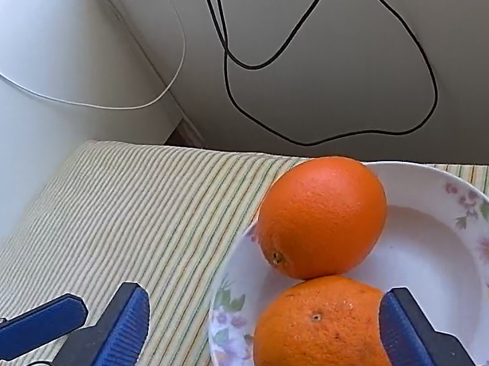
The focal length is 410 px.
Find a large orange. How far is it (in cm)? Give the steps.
Position in the image: (323, 215)
Edge pixels: (256, 227), (387, 207)
Span in pixels = √((387 - 256)² + (227 - 207)²) = 133 px
Actual span ≈ 7.0 cm
Distance from the camera = focal length × actual span / span in pixels = 410 × 7.0 / 133 = 21.6 cm
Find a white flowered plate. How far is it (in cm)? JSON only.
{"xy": [445, 245], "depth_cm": 21.8}
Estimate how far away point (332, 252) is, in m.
0.197
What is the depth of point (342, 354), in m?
0.158
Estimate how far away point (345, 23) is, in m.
0.417
